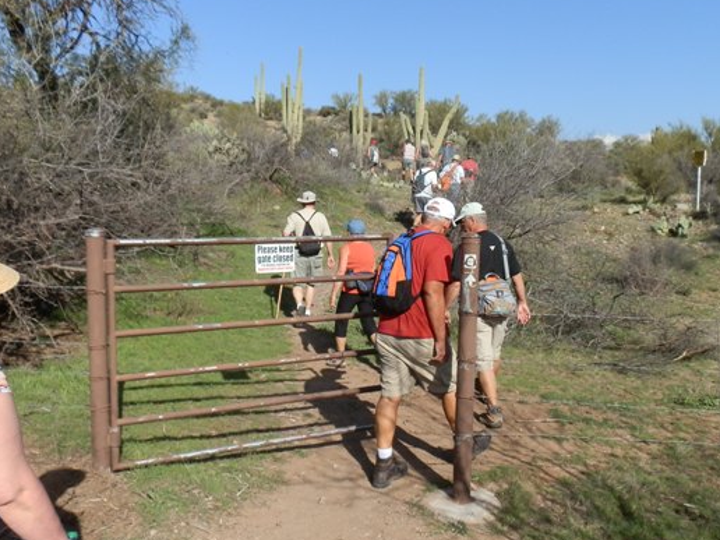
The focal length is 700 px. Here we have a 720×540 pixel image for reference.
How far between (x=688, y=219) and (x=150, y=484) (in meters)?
18.5

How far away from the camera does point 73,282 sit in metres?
7.91

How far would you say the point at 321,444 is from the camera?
5.11 meters

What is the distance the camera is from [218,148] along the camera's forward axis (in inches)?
694

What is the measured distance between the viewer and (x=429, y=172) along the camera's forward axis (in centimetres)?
1432

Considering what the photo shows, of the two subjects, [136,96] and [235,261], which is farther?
[235,261]

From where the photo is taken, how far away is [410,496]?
4347mm

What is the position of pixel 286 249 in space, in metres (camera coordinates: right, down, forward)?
(-0.62, -0.18, 5.89)

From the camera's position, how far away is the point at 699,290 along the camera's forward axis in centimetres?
1319

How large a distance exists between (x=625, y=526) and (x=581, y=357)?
4.49m

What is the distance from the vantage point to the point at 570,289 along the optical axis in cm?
991

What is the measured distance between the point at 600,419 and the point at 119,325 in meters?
5.22

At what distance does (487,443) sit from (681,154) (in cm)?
2374

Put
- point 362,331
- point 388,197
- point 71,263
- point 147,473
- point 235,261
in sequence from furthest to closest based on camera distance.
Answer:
point 388,197, point 235,261, point 362,331, point 71,263, point 147,473

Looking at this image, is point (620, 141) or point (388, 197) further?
point (620, 141)

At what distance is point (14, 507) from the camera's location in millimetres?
1902

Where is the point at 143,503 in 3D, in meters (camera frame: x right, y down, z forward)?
(-1.22, 1.31, 3.98)

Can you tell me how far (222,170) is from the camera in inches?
542

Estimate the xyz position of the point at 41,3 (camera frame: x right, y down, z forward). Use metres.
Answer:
(-4.37, -3.65, 9.59)

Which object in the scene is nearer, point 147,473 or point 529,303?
point 147,473

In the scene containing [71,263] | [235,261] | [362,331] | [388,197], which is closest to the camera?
[71,263]

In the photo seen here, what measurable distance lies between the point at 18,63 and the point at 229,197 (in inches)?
262

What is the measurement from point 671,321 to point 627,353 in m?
1.29
